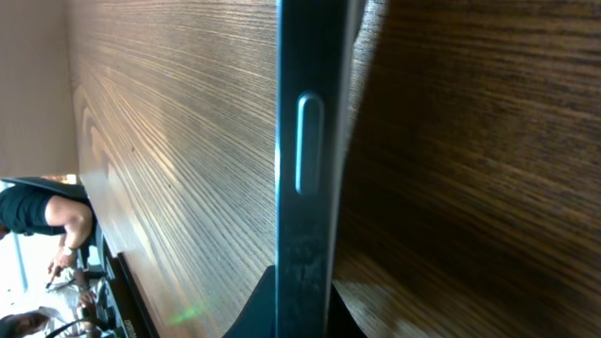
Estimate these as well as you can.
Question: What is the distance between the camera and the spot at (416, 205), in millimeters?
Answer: Around 89 mm

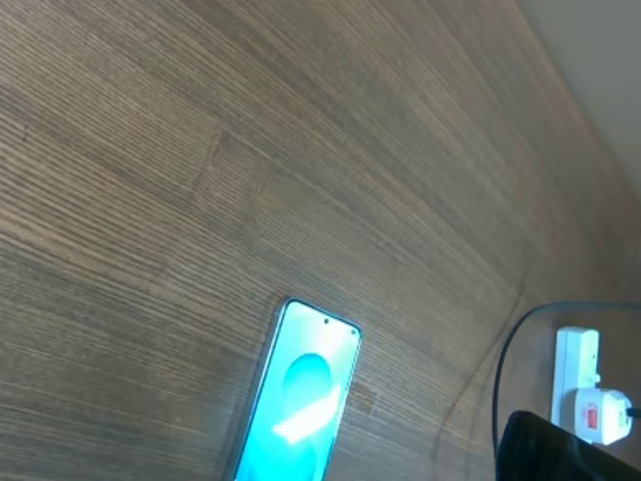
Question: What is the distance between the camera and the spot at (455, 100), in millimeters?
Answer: Around 442 mm

